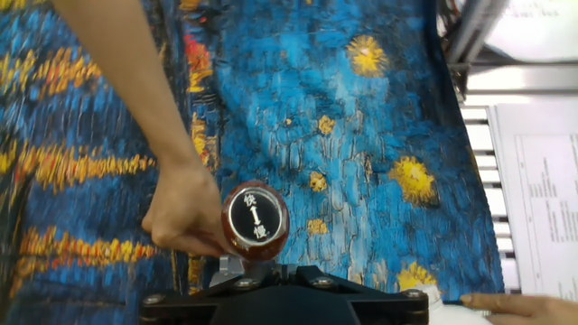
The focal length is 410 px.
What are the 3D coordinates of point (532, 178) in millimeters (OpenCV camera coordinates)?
(286, 24, 487)

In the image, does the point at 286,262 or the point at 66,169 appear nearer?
the point at 286,262

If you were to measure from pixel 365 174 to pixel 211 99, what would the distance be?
225 mm

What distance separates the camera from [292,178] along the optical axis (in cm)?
50.5

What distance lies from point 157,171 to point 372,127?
0.279 metres

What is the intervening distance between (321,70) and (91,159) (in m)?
0.323

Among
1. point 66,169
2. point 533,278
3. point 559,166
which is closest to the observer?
point 533,278

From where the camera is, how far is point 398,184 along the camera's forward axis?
49.6 cm

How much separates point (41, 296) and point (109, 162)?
17.5cm

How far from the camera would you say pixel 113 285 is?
483 millimetres

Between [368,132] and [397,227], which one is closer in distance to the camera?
[397,227]

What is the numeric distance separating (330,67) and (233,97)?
0.445 ft

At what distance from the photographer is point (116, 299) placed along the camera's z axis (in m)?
0.478

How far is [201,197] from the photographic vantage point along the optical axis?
1.334 feet

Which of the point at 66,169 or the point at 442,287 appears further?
the point at 66,169

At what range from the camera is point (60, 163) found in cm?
53.2

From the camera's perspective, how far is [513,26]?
21.53 inches

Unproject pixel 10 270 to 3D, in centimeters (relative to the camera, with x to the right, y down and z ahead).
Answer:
(-34.1, 13.5, 49.4)

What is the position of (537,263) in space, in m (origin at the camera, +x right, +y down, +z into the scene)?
(0.276, 0.117, 0.459)

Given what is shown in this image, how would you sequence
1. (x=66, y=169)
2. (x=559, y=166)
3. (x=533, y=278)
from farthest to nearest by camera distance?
(x=66, y=169) > (x=559, y=166) > (x=533, y=278)

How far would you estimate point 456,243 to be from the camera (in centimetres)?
47.1

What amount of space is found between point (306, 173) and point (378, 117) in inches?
4.67

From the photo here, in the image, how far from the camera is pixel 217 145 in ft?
1.728
